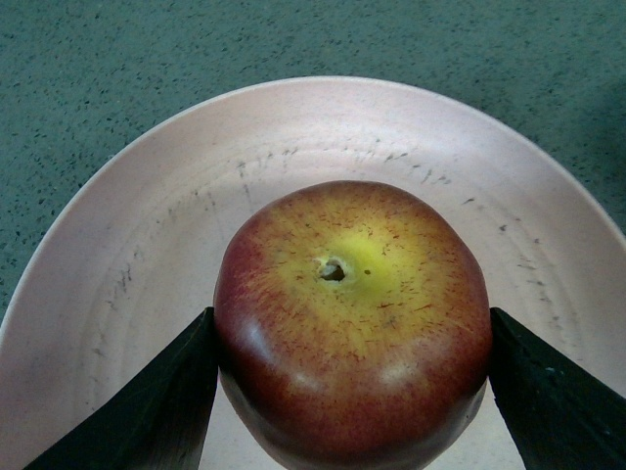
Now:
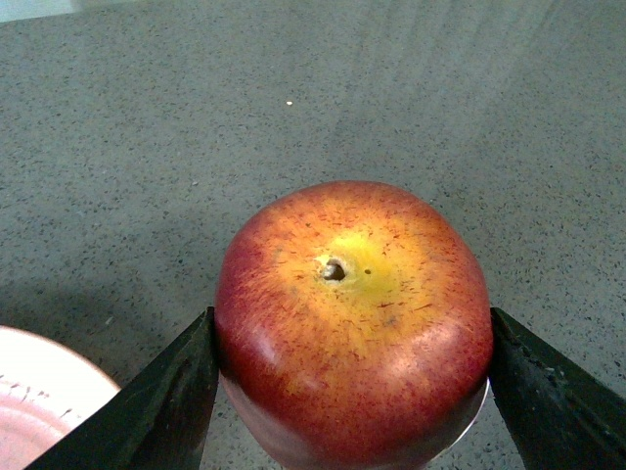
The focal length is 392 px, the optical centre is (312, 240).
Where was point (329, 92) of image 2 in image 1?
out of view
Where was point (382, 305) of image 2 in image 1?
moved
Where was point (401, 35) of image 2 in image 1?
out of view
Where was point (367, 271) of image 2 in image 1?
moved
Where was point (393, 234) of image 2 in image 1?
moved
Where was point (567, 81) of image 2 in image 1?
out of view
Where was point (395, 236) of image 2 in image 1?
moved
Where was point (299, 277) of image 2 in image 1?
moved
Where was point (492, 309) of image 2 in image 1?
on the gripper
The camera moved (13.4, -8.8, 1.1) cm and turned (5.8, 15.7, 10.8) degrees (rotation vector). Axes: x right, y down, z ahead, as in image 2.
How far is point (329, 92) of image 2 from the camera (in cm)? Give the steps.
Match in image 1: out of view, so can't triangulate
Depth by eye ~ 33.5 cm
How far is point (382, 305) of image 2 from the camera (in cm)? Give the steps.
Match in image 1: it moved, so can't triangulate
Depth by eye ~ 8.0 cm
